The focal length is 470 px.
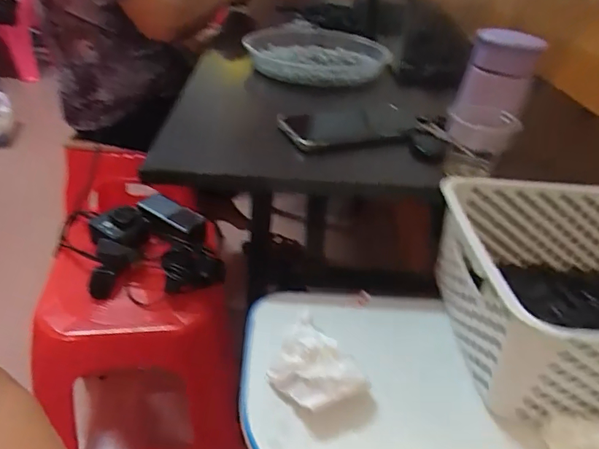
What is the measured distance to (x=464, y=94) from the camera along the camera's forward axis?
540 mm

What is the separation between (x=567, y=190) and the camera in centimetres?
47.5

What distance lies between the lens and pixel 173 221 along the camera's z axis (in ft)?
2.682

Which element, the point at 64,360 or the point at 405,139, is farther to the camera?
the point at 64,360

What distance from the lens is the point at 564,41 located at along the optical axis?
2.948 feet

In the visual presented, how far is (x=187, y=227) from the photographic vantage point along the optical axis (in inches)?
32.35

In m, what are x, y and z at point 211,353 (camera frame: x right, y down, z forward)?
(-0.128, 0.185, 0.676)

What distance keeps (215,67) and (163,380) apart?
0.729m

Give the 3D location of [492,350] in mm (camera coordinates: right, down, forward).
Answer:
(146, 95, 362)

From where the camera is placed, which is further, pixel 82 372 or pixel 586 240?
pixel 82 372

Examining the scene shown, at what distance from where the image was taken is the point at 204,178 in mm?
464

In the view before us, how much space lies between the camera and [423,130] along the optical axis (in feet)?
1.800

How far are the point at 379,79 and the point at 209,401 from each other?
561 millimetres

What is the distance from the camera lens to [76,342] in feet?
2.152

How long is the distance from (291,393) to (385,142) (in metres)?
0.316

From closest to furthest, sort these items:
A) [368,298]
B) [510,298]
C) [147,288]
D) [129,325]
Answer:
[510,298], [368,298], [129,325], [147,288]

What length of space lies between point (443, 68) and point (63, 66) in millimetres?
776

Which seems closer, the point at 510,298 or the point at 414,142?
the point at 510,298

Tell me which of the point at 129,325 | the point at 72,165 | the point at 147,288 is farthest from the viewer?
the point at 72,165

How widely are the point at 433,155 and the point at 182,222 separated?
1.555 ft

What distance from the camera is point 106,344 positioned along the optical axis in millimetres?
665

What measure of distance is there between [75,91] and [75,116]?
0.222ft

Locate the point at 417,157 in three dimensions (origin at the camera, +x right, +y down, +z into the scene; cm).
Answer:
(13.3, -7.7, 52.8)
